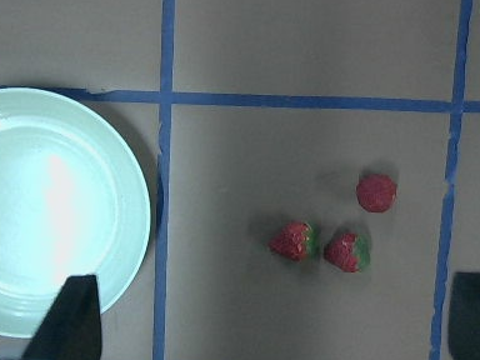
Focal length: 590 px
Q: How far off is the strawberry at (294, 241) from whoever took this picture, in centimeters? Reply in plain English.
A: From the lens, the strawberry at (294, 241) is about 46 cm away.
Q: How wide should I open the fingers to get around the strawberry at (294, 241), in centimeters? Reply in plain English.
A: The real-world width of the strawberry at (294, 241) is close to 3 cm.
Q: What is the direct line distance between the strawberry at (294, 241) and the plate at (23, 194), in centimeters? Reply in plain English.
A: Between the strawberry at (294, 241) and the plate at (23, 194), the distance is 22 cm.
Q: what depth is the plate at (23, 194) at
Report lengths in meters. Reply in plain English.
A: The distance between the lens and the plate at (23, 194) is 0.47 m.
